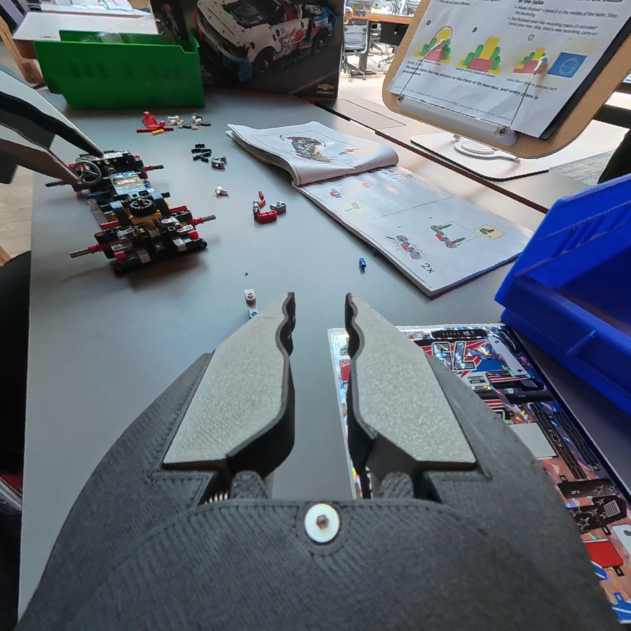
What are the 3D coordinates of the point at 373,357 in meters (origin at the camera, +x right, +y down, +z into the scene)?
(0.019, 0.014, 0.093)

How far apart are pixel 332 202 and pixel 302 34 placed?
0.65 meters

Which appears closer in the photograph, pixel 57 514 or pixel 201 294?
pixel 57 514

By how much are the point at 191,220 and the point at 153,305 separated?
110 mm

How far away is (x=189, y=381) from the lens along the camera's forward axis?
84 millimetres

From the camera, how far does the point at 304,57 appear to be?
0.76 m

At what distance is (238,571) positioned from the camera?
0.04 meters

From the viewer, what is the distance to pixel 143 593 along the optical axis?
4.1 cm

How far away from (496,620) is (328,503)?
0.090ft

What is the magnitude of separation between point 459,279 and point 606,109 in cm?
166.3

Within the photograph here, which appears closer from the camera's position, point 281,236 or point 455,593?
point 455,593

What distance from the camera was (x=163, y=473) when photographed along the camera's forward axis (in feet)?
0.20

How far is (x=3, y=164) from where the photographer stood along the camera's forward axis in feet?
0.82

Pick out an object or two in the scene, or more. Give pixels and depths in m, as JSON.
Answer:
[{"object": "sticker sheet", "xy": [498, 371], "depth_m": 0.214}]

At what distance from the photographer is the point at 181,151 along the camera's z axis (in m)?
0.49

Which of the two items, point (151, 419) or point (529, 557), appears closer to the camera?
point (529, 557)

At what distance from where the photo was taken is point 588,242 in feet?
0.83

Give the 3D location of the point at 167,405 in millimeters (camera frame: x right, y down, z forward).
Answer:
(-39, 24, 76)
